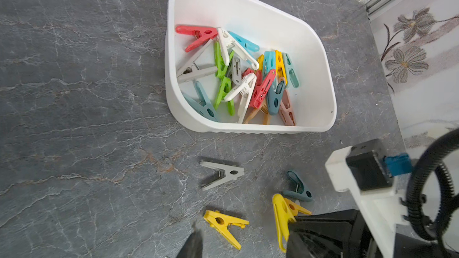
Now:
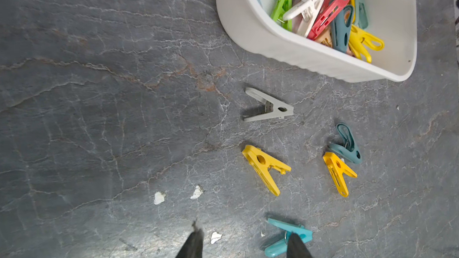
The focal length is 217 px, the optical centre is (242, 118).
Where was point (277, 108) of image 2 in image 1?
[229, 173]
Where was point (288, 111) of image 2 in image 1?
[239, 172]
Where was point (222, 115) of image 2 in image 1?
[182, 189]
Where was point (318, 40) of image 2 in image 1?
[257, 110]
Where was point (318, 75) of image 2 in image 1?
[263, 134]
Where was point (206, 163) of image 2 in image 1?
[172, 235]
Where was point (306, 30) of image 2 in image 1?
[245, 103]
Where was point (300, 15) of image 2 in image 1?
[239, 94]
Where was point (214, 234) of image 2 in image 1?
out of view
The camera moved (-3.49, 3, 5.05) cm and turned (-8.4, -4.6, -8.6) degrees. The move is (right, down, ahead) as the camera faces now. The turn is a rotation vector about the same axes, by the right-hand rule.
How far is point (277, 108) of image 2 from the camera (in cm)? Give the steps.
Same point in image 1: (229, 173)
Lens distortion: small
Without the rotation = (229, 173) rotated by (8.4, 4.6, 8.6) degrees = (241, 139)
Disparity in x = 241 - 277 = -36 px
Pixels from centre = 241 - 242 = -1 px
Depth = (focal length × move right - pixels from centre × move ahead) / disparity = (217 × (-3.49) - (-1) × 5.05) / (-36) = (-757.33 - (-5.05)) / (-36) = -752.28 / (-36) = 20.9 cm
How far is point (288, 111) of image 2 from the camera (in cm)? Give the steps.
Same point in image 1: (239, 172)
Lens distortion: small
Without the rotation = (239, 172) rotated by (8.4, 4.6, 8.6) degrees = (251, 140)
Disparity in x = 251 - 288 = -37 px
Pixels from centre = 251 - 242 = 9 px
Depth = (focal length × move right - pixels from centre × move ahead) / disparity = (217 × (-3.49) - 9 × 5.05) / (-37) = (-757.33 - 45.45) / (-37) = -802.78 / (-37) = 21.7 cm
